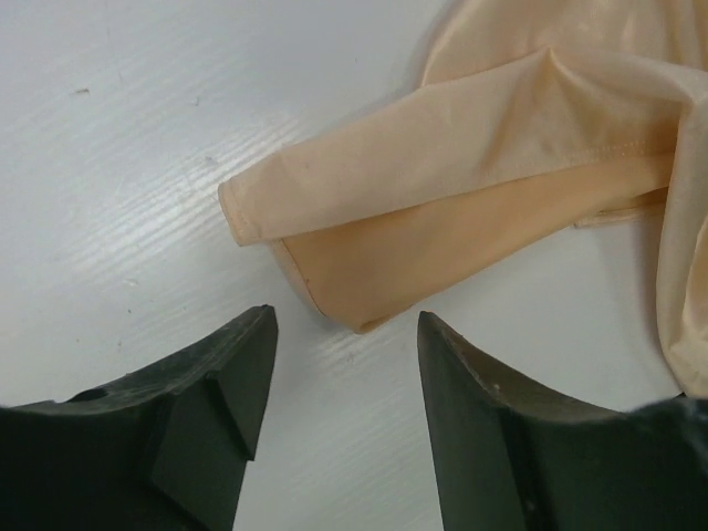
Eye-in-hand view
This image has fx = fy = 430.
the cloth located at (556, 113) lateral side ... right
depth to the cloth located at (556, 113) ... 21.6 centimetres
